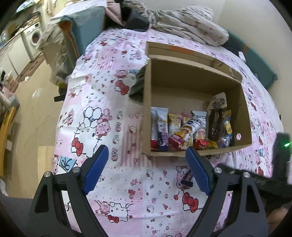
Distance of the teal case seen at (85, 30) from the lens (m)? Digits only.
0.333
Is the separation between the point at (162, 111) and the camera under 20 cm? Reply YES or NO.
NO
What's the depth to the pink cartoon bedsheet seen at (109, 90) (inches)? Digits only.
12.6
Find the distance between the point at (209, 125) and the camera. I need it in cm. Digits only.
27.3
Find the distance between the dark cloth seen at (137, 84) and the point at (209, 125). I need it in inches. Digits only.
9.1
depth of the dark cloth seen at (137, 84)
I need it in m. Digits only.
0.303
